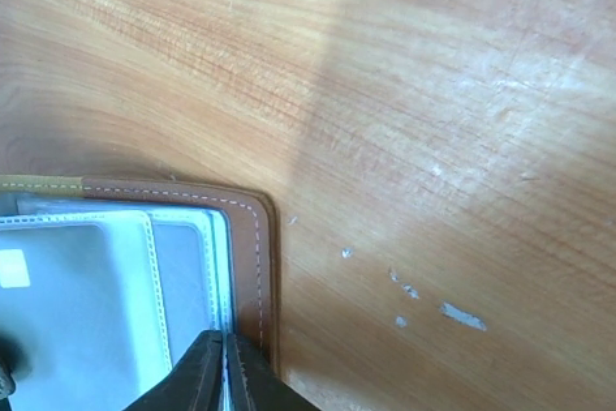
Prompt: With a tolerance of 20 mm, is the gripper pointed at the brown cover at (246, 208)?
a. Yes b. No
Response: b

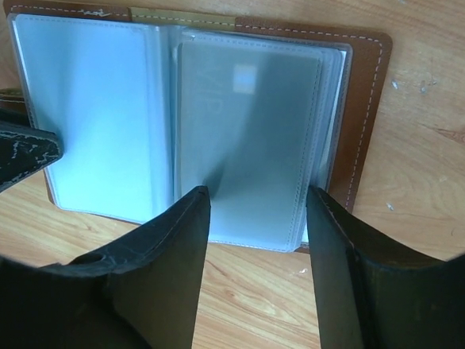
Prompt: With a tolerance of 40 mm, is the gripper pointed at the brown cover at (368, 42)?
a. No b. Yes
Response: a

